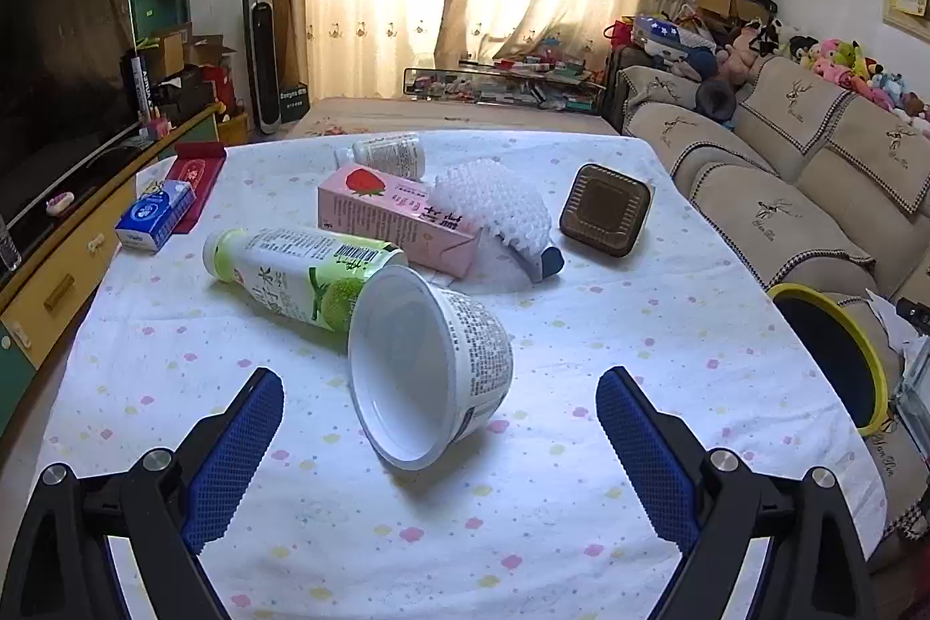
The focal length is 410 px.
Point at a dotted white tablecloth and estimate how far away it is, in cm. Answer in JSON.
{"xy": [372, 547], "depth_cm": 15.6}
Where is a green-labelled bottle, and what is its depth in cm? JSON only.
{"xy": [299, 273], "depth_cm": 22.7}
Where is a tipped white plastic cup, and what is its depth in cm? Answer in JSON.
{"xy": [432, 360], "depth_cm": 18.2}
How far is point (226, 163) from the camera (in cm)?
40.4
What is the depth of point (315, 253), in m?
0.234
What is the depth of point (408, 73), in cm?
251.1
